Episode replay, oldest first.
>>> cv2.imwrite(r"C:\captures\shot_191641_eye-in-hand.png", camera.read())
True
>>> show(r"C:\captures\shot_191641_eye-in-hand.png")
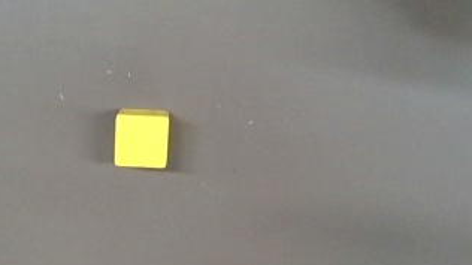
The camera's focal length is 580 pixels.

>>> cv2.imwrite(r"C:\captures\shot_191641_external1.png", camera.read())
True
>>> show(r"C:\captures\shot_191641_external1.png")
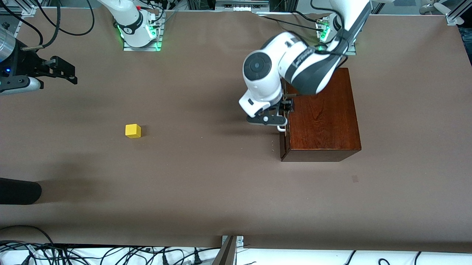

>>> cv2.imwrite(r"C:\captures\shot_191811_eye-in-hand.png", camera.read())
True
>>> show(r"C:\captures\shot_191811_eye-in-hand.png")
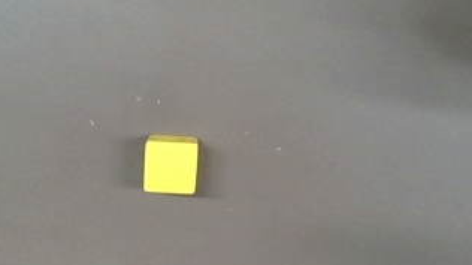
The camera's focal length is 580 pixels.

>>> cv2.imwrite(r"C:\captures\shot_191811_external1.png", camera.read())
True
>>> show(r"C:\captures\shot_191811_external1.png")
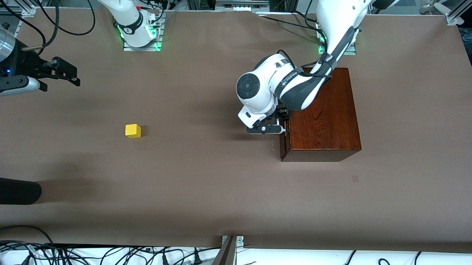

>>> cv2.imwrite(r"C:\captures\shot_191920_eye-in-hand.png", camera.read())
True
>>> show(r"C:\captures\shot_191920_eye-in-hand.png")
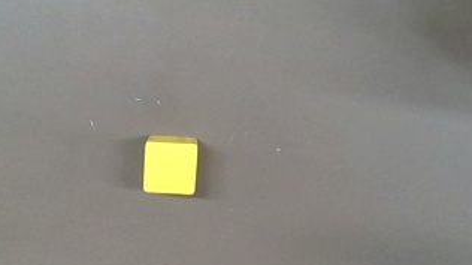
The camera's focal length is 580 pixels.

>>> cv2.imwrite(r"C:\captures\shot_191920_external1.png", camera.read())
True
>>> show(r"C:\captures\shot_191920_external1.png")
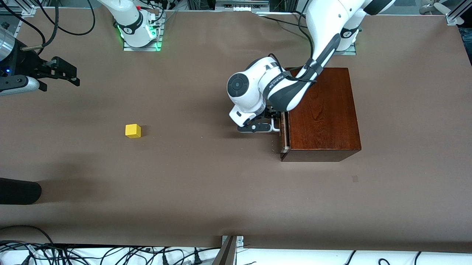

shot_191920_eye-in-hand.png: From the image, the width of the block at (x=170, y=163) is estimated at 5.1 centimeters.
